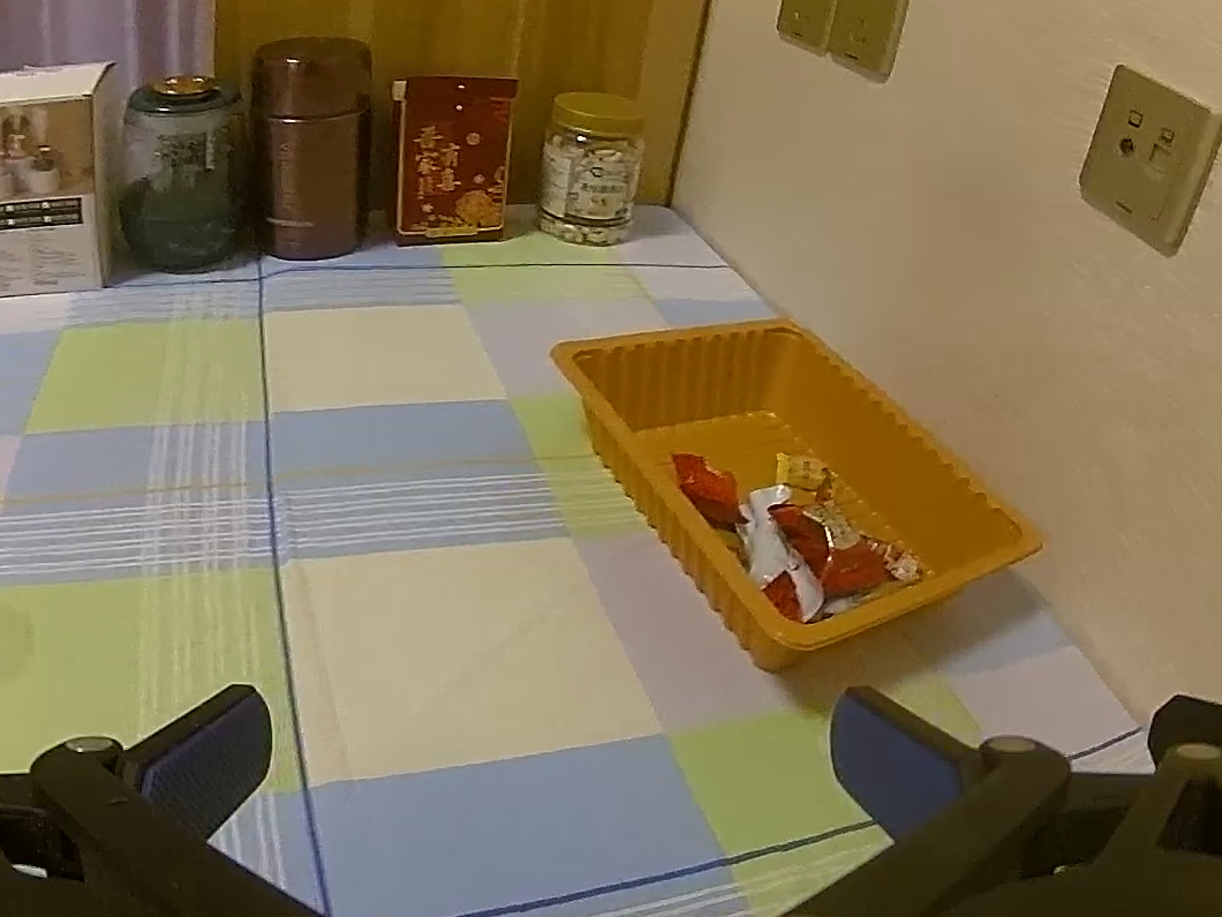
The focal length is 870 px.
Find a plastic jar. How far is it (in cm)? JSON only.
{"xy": [597, 132], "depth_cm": 78.0}
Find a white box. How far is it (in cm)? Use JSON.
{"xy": [34, 142], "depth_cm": 57.8}
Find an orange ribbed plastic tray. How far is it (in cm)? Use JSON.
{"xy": [745, 391], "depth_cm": 62.9}
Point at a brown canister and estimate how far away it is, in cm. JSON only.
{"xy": [309, 100], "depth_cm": 67.5}
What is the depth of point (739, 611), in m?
0.45
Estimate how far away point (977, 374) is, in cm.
55.9
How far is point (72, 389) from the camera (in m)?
0.57
